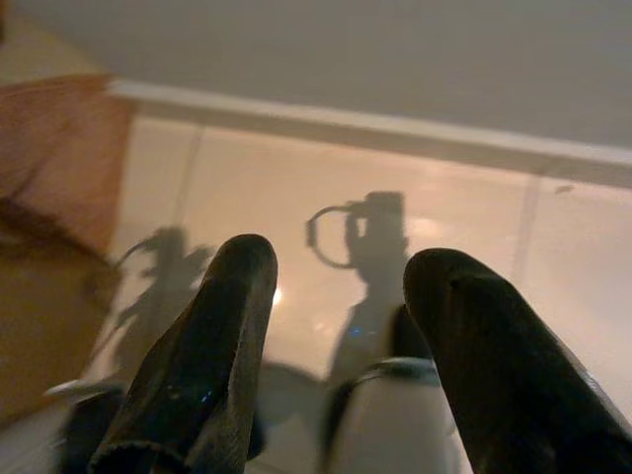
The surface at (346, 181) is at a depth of 0.663 meters.
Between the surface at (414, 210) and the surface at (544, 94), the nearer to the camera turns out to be the surface at (544, 94).
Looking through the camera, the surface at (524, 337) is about 0.063 meters away.
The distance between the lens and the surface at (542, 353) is 0.061 meters.
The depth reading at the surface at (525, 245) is 0.597 meters.
